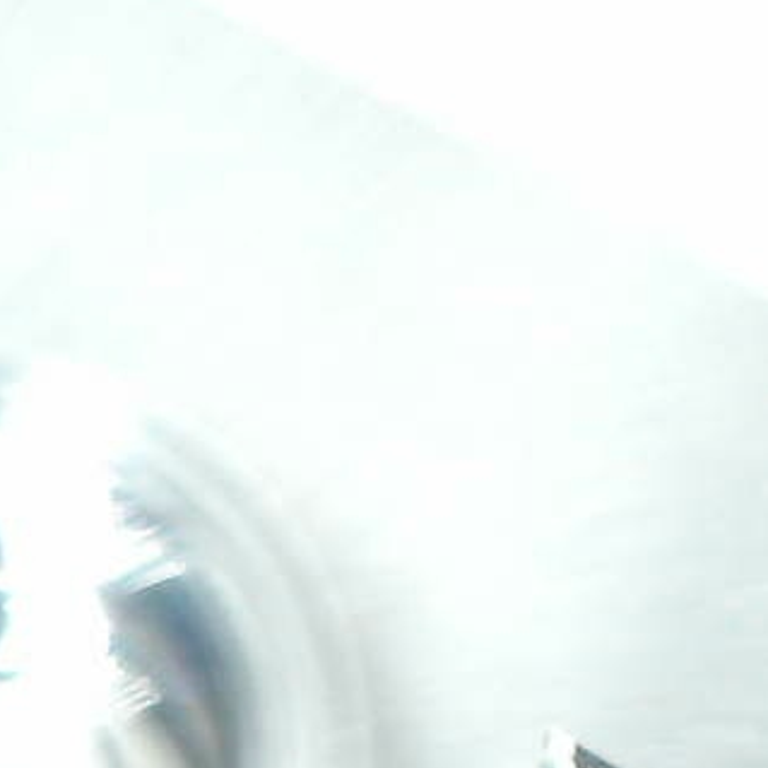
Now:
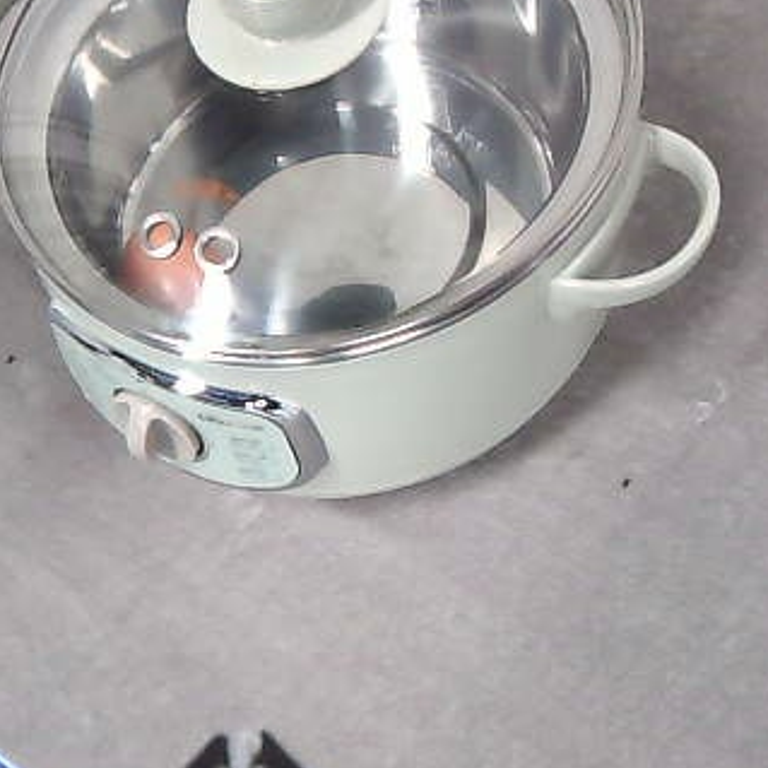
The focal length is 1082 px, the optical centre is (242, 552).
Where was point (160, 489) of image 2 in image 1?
out of view
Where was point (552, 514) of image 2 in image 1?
out of view
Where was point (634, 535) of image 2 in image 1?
out of view
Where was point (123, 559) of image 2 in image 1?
out of view
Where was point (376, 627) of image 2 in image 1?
out of view
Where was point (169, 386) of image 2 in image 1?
out of view
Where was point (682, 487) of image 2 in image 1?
out of view
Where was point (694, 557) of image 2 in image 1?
out of view
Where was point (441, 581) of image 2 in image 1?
out of view
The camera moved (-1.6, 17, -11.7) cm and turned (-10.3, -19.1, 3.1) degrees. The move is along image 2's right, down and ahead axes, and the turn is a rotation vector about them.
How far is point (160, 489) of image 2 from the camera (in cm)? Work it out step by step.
Same point in image 1: out of view, so can't triangulate
Depth ≈ 50.7 cm
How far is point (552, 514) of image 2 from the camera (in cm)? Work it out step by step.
Same point in image 1: out of view, so can't triangulate
Depth ≈ 46.9 cm
